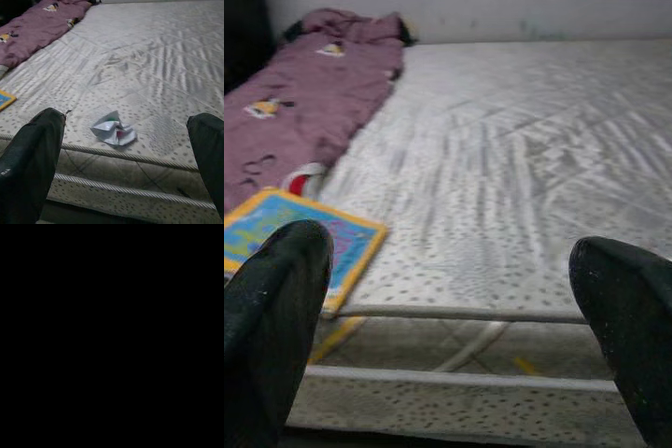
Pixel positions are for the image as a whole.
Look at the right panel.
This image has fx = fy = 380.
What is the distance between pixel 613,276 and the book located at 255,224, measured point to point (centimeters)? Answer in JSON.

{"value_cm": 46.2}

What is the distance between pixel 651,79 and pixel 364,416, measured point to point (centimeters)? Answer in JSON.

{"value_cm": 105.4}

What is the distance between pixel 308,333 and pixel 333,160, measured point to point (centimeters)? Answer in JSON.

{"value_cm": 61.5}

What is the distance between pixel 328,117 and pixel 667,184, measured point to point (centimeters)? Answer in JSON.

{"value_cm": 63.5}

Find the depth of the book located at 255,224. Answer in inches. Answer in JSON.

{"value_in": 17.9}

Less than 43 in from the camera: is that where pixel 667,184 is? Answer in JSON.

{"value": true}

